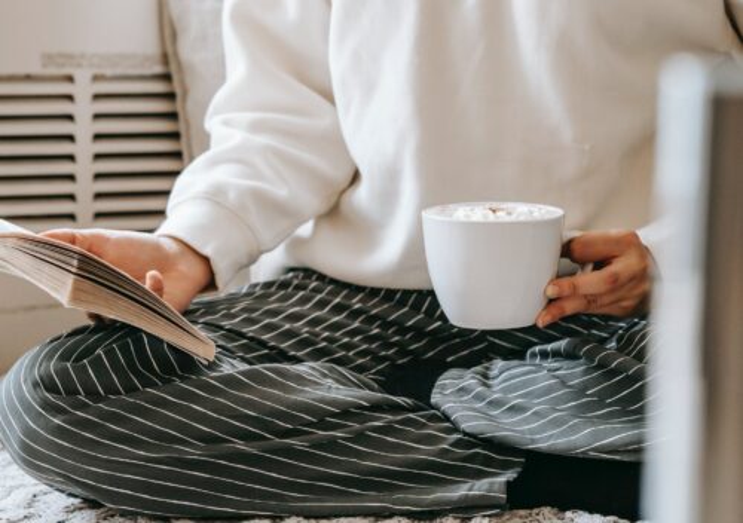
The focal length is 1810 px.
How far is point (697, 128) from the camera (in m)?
0.726
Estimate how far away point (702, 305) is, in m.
0.735
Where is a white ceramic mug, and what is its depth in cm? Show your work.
Pixel: (492, 262)
Edges: (428, 272), (559, 251)
Size in the image = sqrt((559 - 428)^2 + (272 - 251)^2) = 133 px
Physical size ≈ 10.1 cm
Depth = focal length * physical size / size in the image = 1810 * 10.1 / 133 = 137.5 cm
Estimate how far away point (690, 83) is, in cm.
72.4
